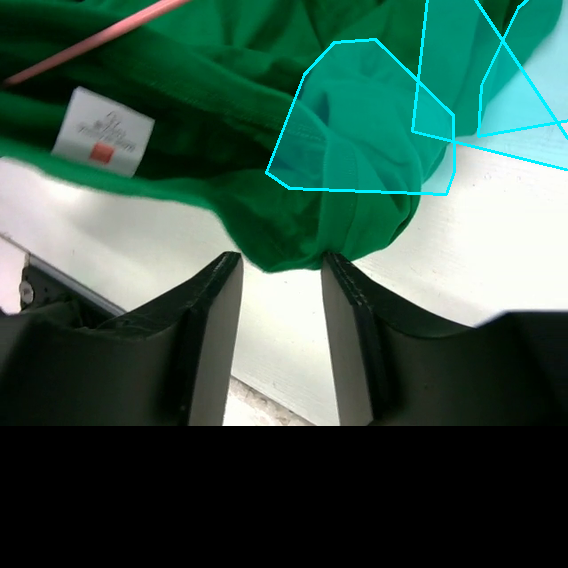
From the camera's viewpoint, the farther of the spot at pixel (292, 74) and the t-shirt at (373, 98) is the spot at pixel (292, 74).
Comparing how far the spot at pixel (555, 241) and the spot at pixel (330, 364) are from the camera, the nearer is the spot at pixel (555, 241).
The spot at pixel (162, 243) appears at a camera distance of 368 millimeters.
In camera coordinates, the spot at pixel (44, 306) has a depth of 419 millimeters.
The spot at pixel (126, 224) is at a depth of 386 millimeters.
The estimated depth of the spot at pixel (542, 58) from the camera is 218 millimeters.
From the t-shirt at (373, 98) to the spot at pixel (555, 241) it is 160 millimeters.
